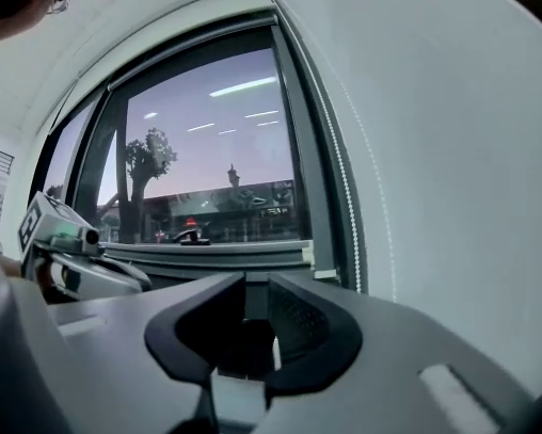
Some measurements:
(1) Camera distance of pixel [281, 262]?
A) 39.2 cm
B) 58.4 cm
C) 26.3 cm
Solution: C
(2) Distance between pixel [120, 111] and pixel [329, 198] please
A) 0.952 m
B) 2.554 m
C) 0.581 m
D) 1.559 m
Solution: A
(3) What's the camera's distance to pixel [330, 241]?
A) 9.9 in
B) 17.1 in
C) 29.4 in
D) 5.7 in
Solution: A
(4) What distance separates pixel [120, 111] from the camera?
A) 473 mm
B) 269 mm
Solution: A
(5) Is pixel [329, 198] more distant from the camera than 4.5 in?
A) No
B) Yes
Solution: B
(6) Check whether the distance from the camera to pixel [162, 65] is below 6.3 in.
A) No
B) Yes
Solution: A
